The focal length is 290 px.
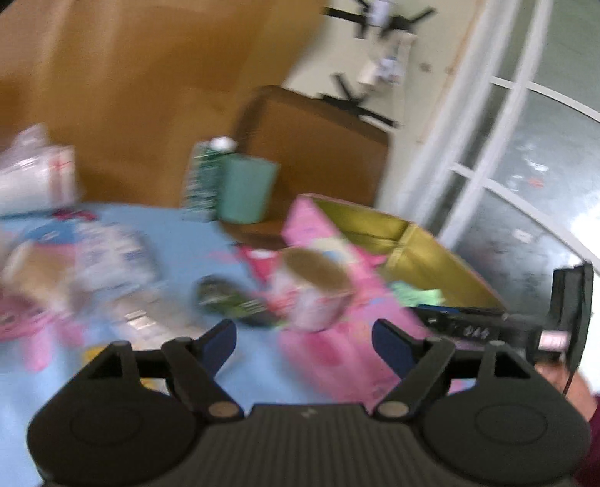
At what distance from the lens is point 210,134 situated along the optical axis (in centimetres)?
42.7

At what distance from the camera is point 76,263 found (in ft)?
0.668

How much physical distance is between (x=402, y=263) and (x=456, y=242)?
0.143m

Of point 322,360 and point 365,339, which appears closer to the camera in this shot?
point 322,360

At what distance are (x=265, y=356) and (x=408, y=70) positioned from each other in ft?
2.028

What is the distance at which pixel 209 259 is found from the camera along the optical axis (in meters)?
0.320

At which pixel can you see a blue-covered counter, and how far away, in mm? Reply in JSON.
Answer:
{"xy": [177, 238], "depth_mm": 336}

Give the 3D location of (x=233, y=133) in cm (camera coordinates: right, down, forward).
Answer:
(-11.0, -18.2, 43.4)

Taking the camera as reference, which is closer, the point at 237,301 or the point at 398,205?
the point at 237,301

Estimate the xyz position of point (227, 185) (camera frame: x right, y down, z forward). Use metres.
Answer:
(-0.108, -0.087, 0.411)

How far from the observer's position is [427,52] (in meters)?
0.495

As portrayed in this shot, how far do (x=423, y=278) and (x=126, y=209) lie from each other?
1.767 feet

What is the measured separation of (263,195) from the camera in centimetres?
43.8

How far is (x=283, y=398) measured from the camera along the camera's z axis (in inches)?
7.48

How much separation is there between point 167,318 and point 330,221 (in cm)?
33.7

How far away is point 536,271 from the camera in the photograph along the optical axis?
0.410 metres

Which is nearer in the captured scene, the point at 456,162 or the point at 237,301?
the point at 237,301

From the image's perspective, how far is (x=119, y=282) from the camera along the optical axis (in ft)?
0.749

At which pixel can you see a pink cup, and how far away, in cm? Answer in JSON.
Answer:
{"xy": [315, 293], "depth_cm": 25.2}
